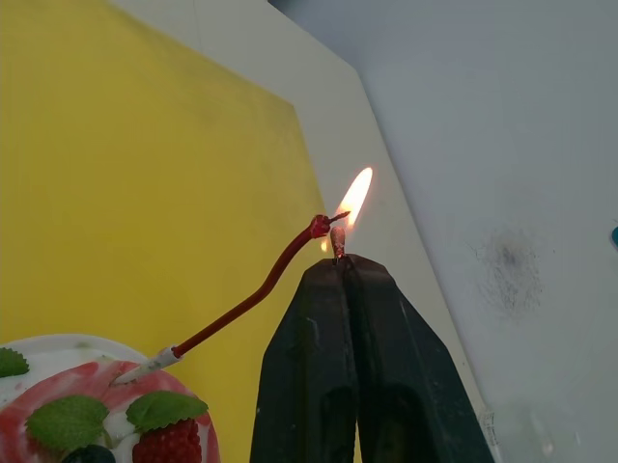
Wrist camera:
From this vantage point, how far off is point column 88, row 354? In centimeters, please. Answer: 15.5 cm
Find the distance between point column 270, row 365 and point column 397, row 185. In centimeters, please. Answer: 60.7 cm
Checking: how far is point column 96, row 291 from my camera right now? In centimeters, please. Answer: 19.5 cm
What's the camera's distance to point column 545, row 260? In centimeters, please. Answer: 51.0 cm
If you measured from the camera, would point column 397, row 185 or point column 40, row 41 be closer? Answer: point column 40, row 41
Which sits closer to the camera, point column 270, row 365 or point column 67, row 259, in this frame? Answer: point column 270, row 365
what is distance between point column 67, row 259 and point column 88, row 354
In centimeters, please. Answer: 6.1 cm
